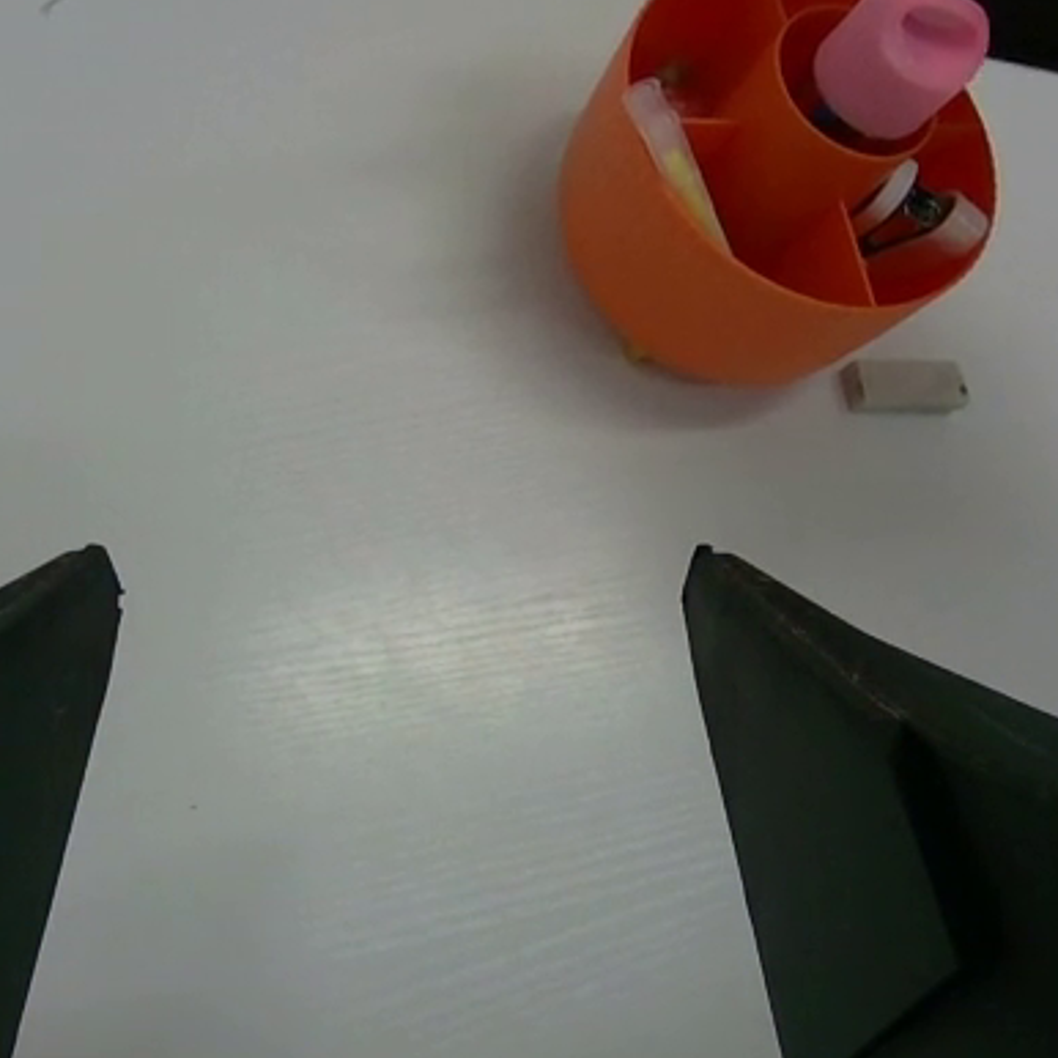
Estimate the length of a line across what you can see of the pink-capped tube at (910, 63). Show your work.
Actual size ~ 4.0 cm
Edges: (853, 6), (946, 99)
Size in pixels = sqrt((946 - 853)**2 + (99 - 6)**2) = 132 px
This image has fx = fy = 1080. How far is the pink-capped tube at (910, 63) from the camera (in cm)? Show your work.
Depth = focal length * actual size / size in pixels = 1080 * 4.0 / 132 = 32.7 cm
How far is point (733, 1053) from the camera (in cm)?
35.3
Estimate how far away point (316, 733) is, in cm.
35.5
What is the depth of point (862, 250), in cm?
38.7
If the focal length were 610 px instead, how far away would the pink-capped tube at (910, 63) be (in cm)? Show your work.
Depth = focal length * actual size / size in pixels = 610 * 4.0 / 132 = 18.5 cm
